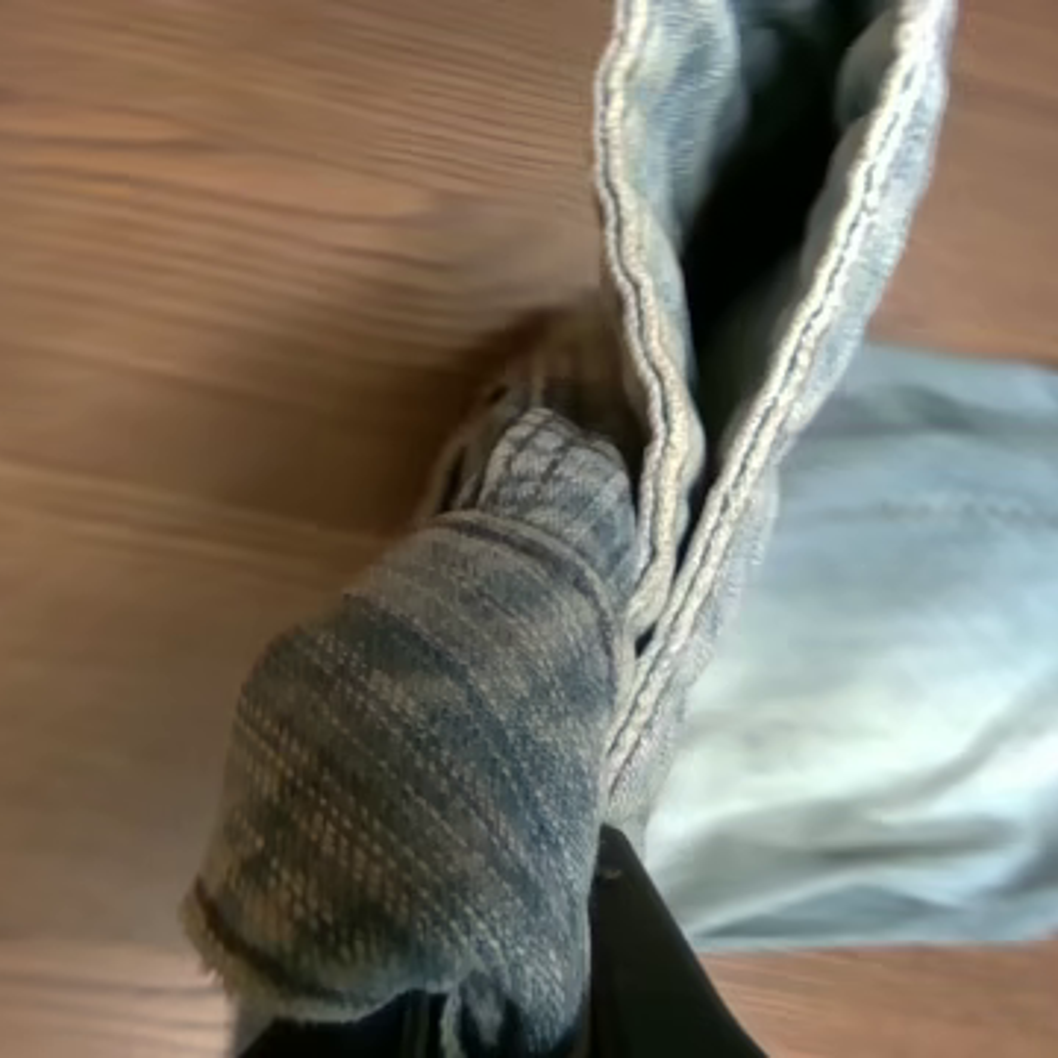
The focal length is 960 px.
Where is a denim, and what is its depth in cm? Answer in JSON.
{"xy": [953, 783], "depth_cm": 36.2}
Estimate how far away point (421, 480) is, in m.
0.340
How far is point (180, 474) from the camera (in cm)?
33.2
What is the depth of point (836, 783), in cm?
35.8
